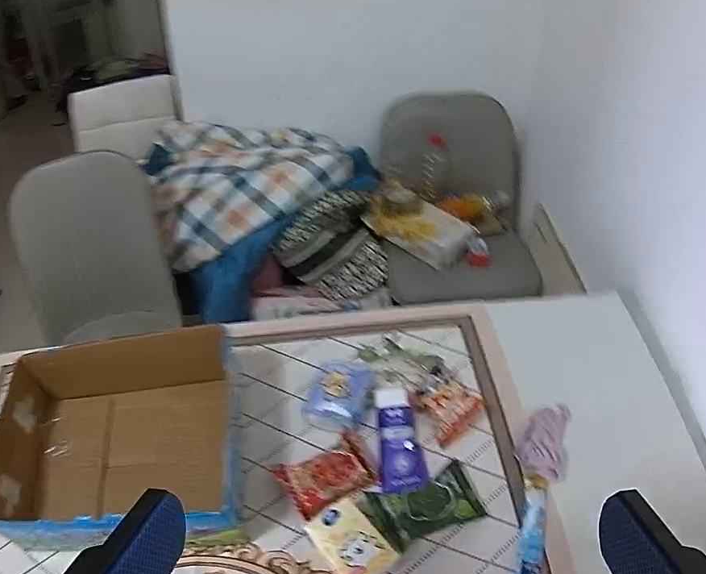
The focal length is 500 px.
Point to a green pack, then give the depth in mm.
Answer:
(425,507), 509 mm

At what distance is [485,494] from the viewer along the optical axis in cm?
55.1

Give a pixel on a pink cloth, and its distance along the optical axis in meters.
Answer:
[545, 441], 0.597 meters

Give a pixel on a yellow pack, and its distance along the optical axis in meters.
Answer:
(351, 539), 0.475 meters

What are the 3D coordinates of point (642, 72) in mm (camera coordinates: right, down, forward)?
(510, -409, 732)

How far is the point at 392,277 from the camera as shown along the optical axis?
4.186ft

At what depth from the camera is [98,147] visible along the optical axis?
4.825 ft

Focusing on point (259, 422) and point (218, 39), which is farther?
point (218, 39)

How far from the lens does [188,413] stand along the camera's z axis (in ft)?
2.091

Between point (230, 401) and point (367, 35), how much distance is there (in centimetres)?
103.3

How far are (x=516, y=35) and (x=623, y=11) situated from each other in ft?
1.474

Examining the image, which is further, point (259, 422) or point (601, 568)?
point (259, 422)

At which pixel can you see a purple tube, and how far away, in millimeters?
[397, 441], 594 millimeters

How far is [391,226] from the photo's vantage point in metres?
1.313

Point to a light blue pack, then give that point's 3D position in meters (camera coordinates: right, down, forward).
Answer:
[338, 394], at (-0.020, 0.140, 0.638)

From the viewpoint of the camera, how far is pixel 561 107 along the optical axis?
3.588 ft

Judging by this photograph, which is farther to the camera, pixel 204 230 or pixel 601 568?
pixel 204 230

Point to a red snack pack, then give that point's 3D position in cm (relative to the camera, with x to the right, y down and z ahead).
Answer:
(326, 479), at (-3.4, 22.3, 54.9)

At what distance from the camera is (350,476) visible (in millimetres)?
552

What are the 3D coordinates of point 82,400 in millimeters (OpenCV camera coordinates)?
(-410, 157, 654)

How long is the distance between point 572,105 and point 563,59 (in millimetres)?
132

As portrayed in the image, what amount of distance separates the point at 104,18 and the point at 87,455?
4231 millimetres

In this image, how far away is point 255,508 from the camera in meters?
0.548
